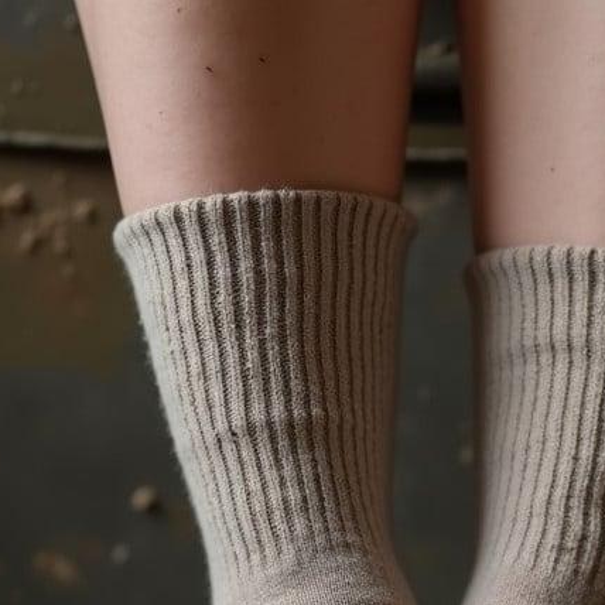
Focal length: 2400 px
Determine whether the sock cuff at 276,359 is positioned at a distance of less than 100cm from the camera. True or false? True
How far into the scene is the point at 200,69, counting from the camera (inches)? 27.3in
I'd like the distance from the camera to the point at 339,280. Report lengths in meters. 0.712m
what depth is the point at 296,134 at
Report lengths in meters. 0.702m
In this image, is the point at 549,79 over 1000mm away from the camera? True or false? False
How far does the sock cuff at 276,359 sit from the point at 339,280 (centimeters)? 3.3cm
